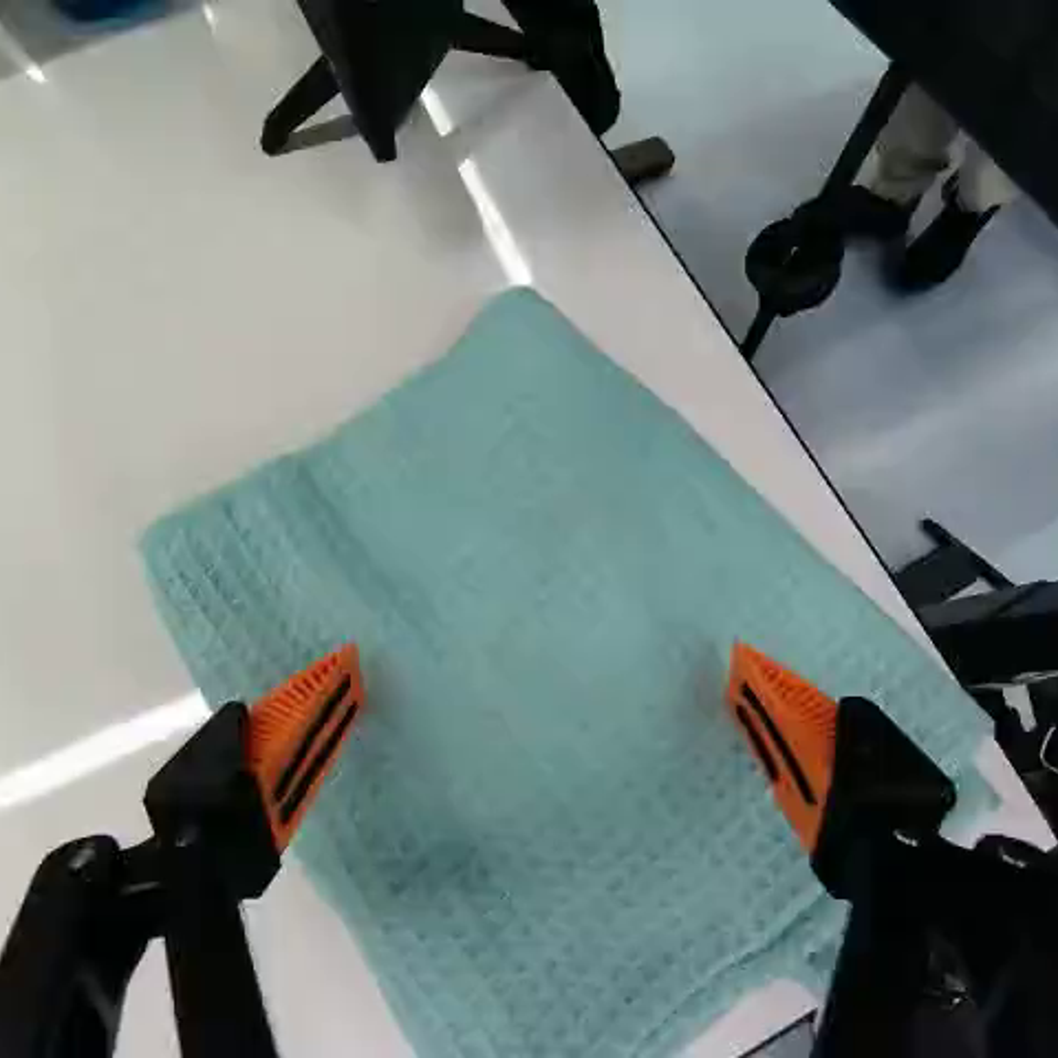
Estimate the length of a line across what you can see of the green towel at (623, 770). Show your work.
True size ~ 24.5 cm
Opposite edges: (379, 402), (762, 979)
Size in pixels = sqrt((762 - 379)**2 + (979 - 402)**2) = 693 px
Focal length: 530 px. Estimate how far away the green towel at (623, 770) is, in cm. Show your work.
Distance = focal length * true size / size in pixels = 530 * 24.5 / 693 = 18.7 cm
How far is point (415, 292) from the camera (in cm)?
23.7
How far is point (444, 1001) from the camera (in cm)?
16.3
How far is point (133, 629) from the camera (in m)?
0.195
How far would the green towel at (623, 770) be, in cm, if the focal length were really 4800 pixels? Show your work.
Distance = focal length * true size / size in pixels = 4800 * 24.5 / 693 = 169.7 cm
